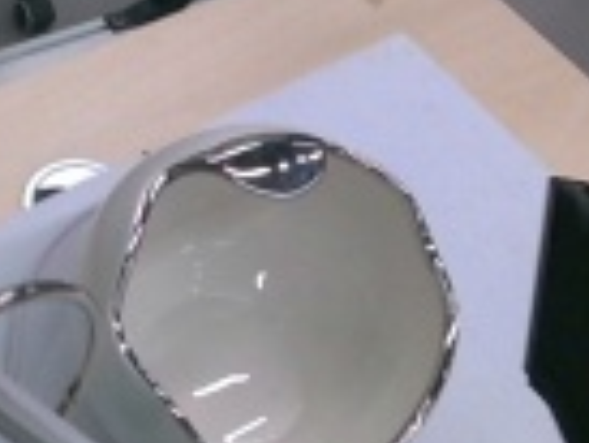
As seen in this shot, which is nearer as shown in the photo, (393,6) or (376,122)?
(376,122)

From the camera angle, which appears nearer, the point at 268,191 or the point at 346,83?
the point at 268,191

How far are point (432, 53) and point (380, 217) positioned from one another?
0.873ft

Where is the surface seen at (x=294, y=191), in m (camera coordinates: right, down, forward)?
(-0.001, -0.010, 0.303)

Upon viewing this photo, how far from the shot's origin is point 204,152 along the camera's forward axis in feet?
0.99

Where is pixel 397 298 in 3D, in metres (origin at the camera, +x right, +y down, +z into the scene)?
(0.036, 0.028, 0.353)

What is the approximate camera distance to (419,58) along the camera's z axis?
1.808ft

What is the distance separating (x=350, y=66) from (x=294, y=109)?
54 mm

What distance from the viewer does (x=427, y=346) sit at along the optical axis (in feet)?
1.12

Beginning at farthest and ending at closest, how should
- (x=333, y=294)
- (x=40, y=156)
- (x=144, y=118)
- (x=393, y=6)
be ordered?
(x=393, y=6), (x=144, y=118), (x=40, y=156), (x=333, y=294)

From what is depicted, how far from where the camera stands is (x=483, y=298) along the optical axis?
465 millimetres

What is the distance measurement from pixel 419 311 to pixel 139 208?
114mm

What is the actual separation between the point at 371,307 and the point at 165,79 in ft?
0.67

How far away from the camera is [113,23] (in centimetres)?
138.9

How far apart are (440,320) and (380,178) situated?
2.13 inches

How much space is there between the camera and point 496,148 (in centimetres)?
53.0

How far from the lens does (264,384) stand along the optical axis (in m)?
0.37

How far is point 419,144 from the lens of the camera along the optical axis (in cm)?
51.1

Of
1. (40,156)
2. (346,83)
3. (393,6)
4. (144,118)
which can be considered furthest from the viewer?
(393,6)

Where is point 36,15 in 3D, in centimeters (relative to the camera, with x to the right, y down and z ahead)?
(-37.9, -30.4, 132.8)

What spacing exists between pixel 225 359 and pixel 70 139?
0.15m

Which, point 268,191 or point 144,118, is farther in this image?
point 144,118

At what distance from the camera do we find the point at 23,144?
443 millimetres
